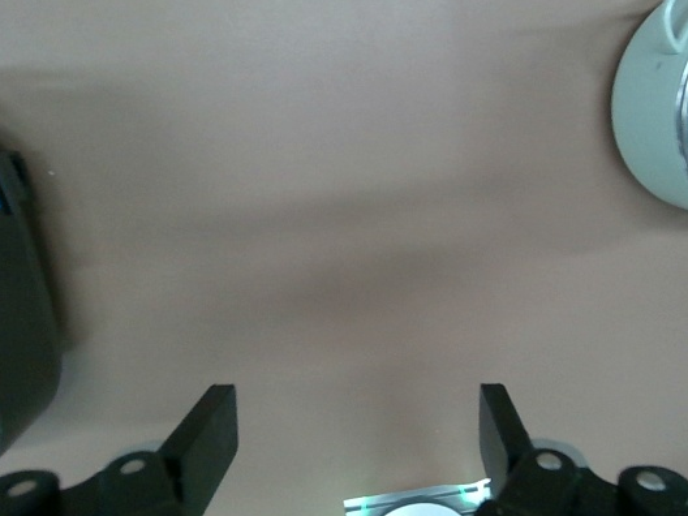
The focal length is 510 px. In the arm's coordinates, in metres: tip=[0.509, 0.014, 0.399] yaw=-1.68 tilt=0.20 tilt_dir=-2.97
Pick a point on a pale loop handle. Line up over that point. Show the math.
Pale loop handle: at (674, 42)
Where the gripper would land: (359, 167)
Gap right in the picture: about 0.274 m
Gap up in the picture: about 0.121 m
Picture right, in the arm's axes = (cos(yaw), sin(yaw)) = (cos(-1.68), sin(-1.68)) = (-0.109, -0.994)
Picture up, in the arm's axes = (-sin(yaw), cos(yaw)) = (0.994, -0.109)
Move = gap right * picture right + gap up * picture up = 0.274 * (-0.109, -0.994) + 0.121 * (0.994, -0.109) = (0.090, -0.286) m
New position = tip + move = (0.509, 0.014) + (0.090, -0.286) = (0.599, -0.272) m
Length of the move = sqrt(0.090^2 + (-0.286)^2) = 0.300 m
Lined up to begin with (within 0.02 m)? 0.300 >= 0.02, so no
